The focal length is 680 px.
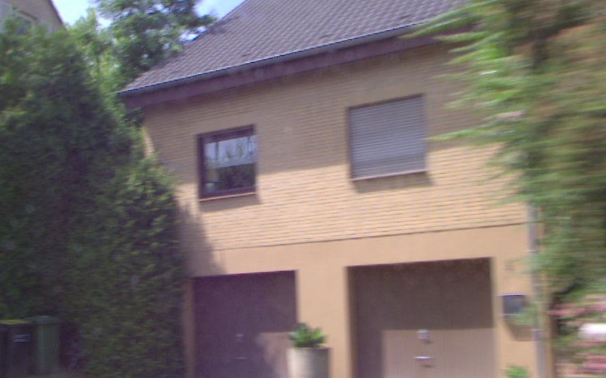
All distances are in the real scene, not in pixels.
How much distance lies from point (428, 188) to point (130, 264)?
5398 millimetres

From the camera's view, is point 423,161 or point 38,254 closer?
point 423,161

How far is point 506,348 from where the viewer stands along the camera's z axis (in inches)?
424

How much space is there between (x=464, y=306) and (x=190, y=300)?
17.5 feet

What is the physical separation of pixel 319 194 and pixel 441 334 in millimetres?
3171

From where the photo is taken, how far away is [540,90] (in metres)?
4.46

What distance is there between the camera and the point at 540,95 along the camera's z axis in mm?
4413

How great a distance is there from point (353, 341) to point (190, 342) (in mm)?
3413

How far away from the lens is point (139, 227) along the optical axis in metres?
12.6

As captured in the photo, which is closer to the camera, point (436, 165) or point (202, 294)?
point (436, 165)

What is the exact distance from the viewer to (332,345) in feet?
39.0

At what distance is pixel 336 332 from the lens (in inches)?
468

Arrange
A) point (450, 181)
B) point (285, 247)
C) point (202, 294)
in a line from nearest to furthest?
point (450, 181), point (285, 247), point (202, 294)

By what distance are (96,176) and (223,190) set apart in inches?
121

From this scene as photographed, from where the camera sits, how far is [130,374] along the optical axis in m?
11.8

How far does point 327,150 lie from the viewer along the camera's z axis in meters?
12.4

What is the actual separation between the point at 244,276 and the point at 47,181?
414 cm

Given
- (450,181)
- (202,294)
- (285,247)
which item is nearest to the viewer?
(450,181)

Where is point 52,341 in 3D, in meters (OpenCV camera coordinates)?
(-4.76, 2.76, 12.27)

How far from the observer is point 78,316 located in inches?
506

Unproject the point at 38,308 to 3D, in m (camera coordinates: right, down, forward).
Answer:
(-5.24, 2.25, 12.84)

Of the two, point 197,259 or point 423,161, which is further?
point 197,259

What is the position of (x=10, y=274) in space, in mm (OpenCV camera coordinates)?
(-5490, 1509, 12204)
